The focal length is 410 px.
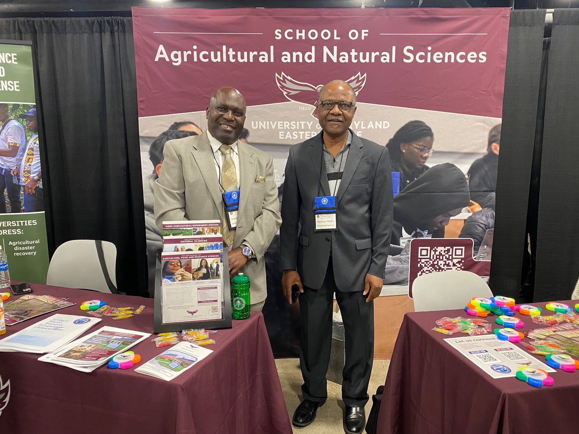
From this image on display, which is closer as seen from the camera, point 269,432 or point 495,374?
point 495,374

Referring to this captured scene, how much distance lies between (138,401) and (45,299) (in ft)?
3.08

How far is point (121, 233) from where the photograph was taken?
3232 millimetres

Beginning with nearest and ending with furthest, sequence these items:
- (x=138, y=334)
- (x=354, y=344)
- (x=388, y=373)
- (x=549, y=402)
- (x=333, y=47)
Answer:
(x=549, y=402) < (x=138, y=334) < (x=388, y=373) < (x=354, y=344) < (x=333, y=47)

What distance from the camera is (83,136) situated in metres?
3.13

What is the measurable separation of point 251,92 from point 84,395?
216 cm

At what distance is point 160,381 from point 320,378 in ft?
4.13

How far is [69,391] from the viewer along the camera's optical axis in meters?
1.36

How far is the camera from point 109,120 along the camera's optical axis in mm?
3090

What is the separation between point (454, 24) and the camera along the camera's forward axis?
9.24ft

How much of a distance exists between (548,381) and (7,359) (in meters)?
1.80

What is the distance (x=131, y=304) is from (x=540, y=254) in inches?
118

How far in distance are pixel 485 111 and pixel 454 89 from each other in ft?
0.89

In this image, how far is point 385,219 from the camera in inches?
84.0

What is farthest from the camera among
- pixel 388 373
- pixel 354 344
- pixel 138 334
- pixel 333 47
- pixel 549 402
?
pixel 333 47

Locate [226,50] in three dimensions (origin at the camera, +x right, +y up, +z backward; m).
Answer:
(-0.43, 1.15, -2.82)

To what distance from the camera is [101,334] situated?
1539mm

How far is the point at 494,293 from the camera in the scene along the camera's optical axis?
3.29 m

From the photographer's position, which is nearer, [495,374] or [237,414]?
[495,374]

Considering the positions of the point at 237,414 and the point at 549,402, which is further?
the point at 237,414

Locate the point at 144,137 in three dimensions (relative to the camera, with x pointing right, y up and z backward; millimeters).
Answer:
(-1013, 560, -2865)

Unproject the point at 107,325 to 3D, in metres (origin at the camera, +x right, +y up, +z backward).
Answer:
(-0.74, -0.44, -1.65)

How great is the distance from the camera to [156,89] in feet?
9.26
